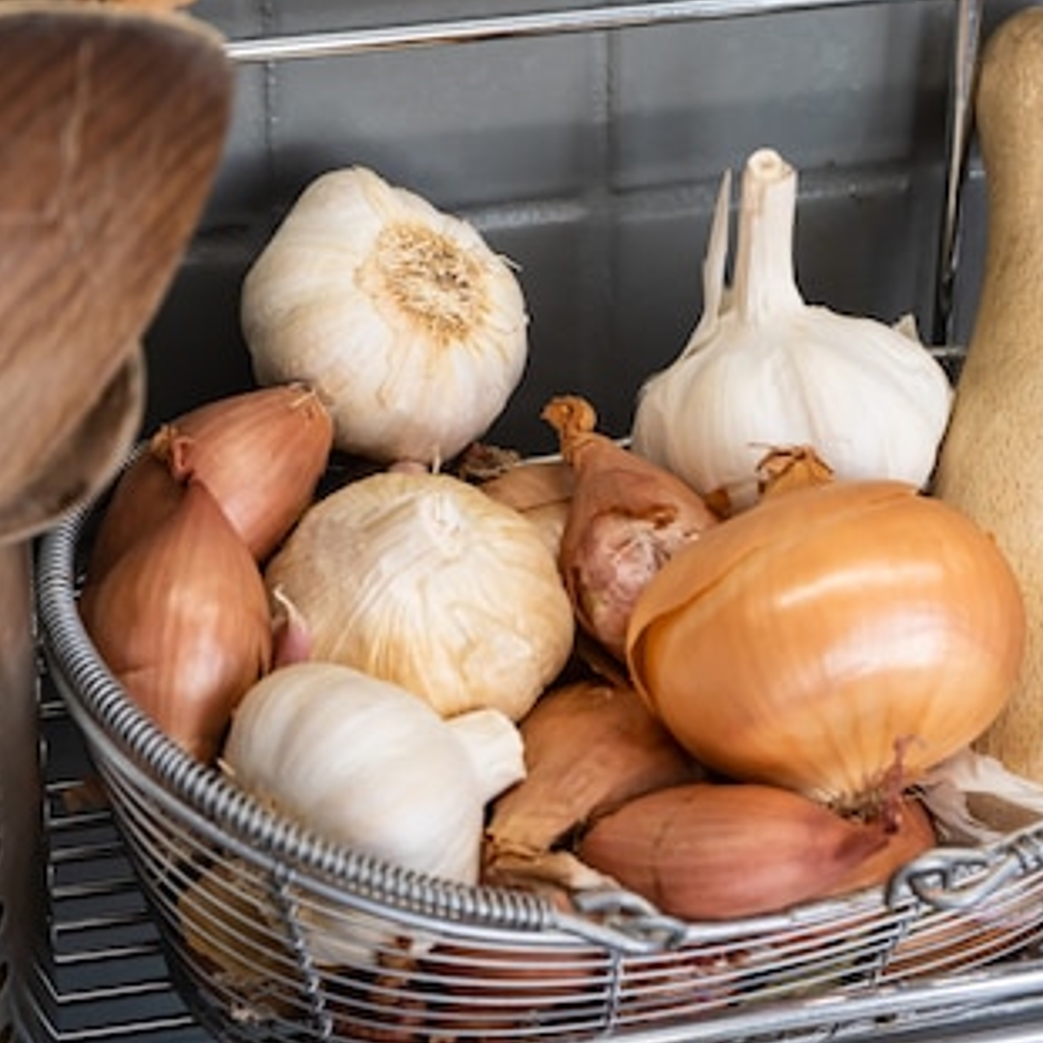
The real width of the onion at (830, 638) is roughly 7.2 cm.
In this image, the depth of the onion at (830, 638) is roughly 79.3 cm.
